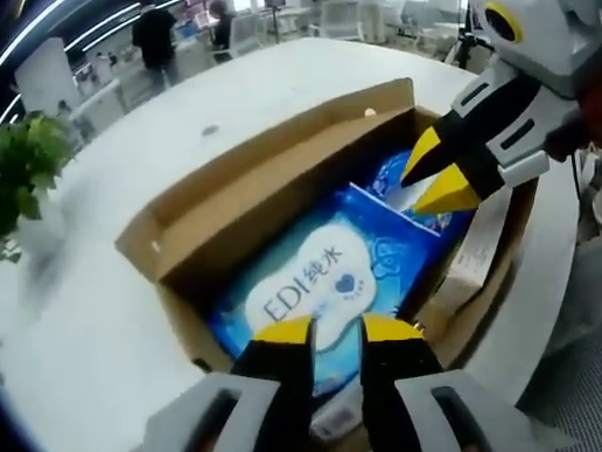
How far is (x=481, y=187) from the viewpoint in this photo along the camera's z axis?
0.11 meters

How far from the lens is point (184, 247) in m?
0.17

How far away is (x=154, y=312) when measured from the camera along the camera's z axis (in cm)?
23.0

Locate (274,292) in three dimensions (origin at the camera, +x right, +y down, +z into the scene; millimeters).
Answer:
(-21, 51, 185)

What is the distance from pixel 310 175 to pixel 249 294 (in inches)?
4.17

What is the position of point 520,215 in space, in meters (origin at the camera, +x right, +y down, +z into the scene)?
(0.176, -0.005, 0.140)

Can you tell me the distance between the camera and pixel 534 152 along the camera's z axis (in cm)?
8.1

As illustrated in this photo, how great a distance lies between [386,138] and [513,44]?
15.9 cm

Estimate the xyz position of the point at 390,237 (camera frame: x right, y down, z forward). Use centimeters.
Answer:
(7.1, 1.0, 18.9)

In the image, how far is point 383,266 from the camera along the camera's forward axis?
182 millimetres

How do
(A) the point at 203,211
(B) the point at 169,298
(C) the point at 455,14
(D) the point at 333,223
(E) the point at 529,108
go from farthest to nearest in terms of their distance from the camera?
1. (C) the point at 455,14
2. (A) the point at 203,211
3. (D) the point at 333,223
4. (B) the point at 169,298
5. (E) the point at 529,108

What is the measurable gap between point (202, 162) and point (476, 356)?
0.44 m

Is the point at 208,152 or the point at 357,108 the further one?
the point at 208,152

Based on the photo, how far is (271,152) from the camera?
0.32 metres

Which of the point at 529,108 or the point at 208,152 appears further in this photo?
the point at 208,152

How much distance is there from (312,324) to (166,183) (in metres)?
0.36

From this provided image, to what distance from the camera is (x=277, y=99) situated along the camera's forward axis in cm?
47.8

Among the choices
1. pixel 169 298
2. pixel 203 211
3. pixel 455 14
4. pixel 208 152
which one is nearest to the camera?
pixel 169 298

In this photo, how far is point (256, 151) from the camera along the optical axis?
0.31 meters

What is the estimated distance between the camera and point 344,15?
6.270 ft

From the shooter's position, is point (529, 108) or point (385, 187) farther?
point (385, 187)

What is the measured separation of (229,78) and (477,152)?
29.78 inches

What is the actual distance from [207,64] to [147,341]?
9.841 feet
